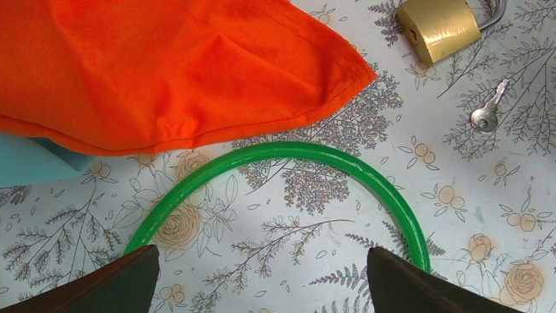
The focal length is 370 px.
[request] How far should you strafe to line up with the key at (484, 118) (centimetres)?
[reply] 15.8 right
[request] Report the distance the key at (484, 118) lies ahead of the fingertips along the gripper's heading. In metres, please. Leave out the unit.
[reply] 0.135
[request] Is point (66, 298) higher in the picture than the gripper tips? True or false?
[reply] False
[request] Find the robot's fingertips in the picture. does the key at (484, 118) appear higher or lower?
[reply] Higher
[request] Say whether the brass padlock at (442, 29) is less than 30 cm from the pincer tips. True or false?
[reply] True
